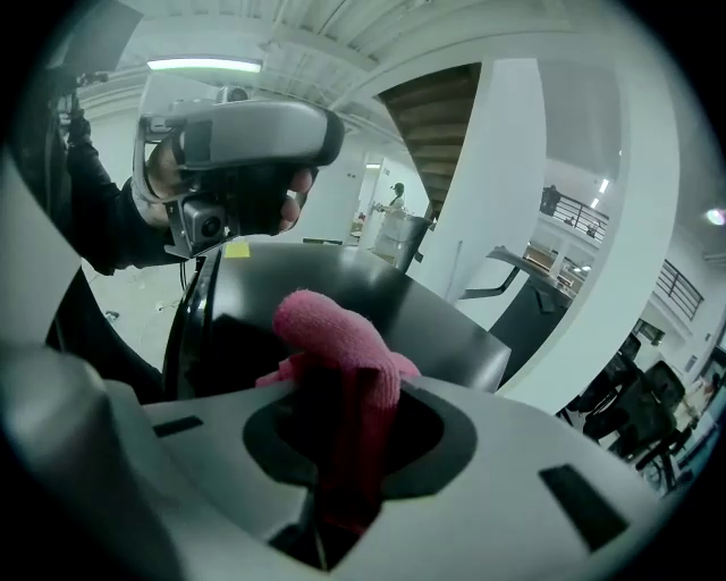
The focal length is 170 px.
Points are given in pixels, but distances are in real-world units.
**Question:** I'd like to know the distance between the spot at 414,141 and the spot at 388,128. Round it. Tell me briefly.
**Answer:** 0.7 metres

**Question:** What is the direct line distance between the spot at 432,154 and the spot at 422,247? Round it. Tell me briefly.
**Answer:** Straight line: 1.3 metres.

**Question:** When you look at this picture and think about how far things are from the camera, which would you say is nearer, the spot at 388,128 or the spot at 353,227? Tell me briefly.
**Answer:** The spot at 388,128, by the look of it.

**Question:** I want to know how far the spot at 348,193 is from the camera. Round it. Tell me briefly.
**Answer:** Roughly 3.3 metres.

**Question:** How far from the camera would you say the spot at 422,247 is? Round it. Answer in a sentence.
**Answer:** It's roughly 1.9 metres from the lens.

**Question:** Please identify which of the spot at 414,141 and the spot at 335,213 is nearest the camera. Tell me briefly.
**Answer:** The spot at 414,141, it seems.

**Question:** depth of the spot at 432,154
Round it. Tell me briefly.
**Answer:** Estimated at 1.8 metres.

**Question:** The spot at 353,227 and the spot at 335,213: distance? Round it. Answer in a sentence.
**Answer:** That's roughly 0.6 metres.

